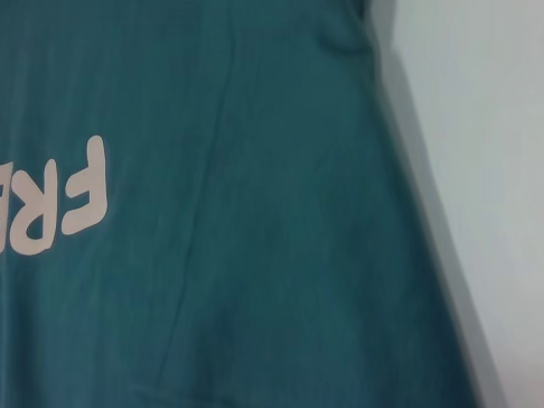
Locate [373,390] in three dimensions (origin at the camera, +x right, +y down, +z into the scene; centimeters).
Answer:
(3.4, 6.3, 23.0)

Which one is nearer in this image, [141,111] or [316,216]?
[316,216]

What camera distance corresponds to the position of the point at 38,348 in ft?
1.123

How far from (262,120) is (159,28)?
0.093 meters

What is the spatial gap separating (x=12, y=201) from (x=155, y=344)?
144 mm

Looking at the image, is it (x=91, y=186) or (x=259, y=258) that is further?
(x=91, y=186)

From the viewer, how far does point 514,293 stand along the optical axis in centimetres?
21.7

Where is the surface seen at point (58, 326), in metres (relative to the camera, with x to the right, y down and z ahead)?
(-0.105, 0.060, 0.337)

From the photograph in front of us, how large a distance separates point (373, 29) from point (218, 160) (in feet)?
0.278

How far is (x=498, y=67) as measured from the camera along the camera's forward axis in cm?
23.3

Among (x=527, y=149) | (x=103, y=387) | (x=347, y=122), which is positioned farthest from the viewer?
(x=103, y=387)

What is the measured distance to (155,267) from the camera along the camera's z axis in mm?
304

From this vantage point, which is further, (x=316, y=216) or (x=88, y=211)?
(x=88, y=211)

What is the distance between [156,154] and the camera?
319 mm

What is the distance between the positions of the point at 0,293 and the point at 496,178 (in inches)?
10.63

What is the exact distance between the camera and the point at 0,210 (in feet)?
1.279

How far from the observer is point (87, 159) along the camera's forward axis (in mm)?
351

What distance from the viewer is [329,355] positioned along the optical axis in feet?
0.797

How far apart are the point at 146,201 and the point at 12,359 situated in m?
0.114

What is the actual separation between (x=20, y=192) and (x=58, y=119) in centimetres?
4.7

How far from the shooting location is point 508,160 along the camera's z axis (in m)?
0.225

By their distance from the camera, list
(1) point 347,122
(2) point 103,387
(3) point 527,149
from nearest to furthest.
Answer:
1. (3) point 527,149
2. (1) point 347,122
3. (2) point 103,387

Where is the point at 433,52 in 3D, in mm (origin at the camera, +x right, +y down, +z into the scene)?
(59, -56, 248)
